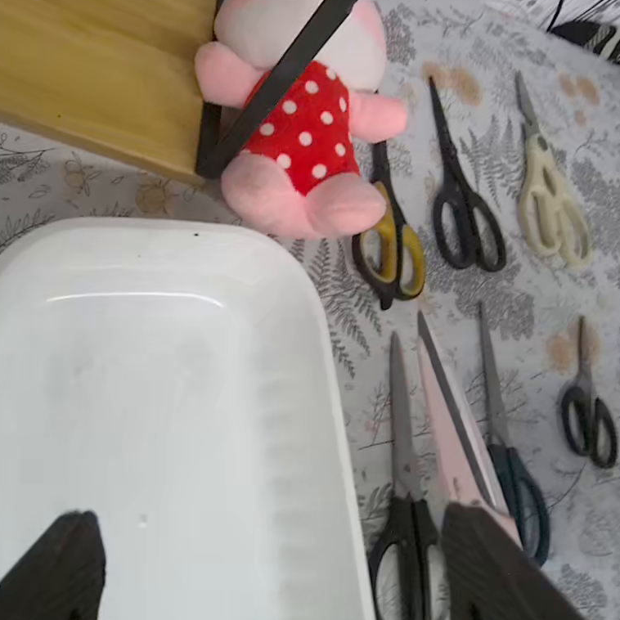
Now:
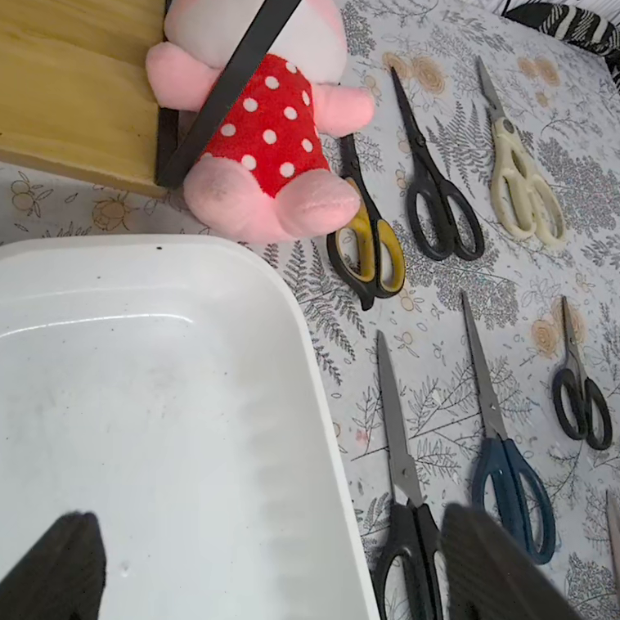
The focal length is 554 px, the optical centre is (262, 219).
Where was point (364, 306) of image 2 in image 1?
[382, 306]
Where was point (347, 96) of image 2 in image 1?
[382, 104]
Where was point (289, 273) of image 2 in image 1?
[314, 268]
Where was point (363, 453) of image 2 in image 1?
[370, 444]
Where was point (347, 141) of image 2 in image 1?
[379, 147]
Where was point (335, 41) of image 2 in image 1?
[376, 51]
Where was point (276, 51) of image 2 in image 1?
[318, 58]
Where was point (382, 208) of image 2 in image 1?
[408, 214]
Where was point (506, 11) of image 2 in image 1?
[552, 27]
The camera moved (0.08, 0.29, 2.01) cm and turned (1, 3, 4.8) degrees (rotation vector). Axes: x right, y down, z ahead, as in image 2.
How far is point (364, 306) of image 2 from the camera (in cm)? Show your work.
Match in image 1: (382, 306)
Lens distortion: small
With the camera's turn undone = (382, 306) rotated by (-1, -3, -4.8) degrees = (359, 306)
Disparity in x = 359 − 364 = -5 px, too small to triangulate
Depth by eye ≈ 36.0 cm
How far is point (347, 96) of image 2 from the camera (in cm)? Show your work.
Match in image 1: (382, 104)
Lens distortion: small, but non-square pixels can throw off triangulation
Depth by eye ≈ 33.9 cm
